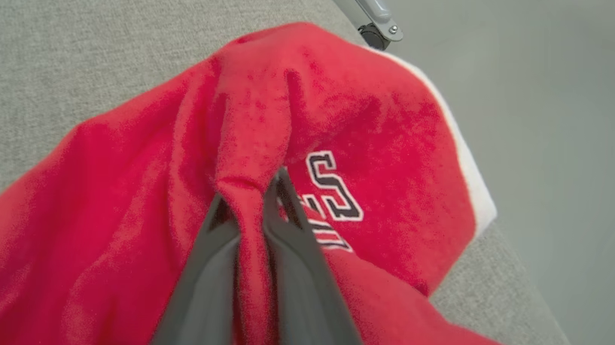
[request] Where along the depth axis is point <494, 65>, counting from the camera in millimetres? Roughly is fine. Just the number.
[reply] 916
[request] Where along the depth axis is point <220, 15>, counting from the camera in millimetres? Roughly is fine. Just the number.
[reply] 200
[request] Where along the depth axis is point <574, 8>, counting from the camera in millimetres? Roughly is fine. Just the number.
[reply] 1104
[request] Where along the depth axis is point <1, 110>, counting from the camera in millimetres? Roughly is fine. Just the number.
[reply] 127
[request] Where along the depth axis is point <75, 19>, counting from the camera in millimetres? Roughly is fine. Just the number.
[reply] 162
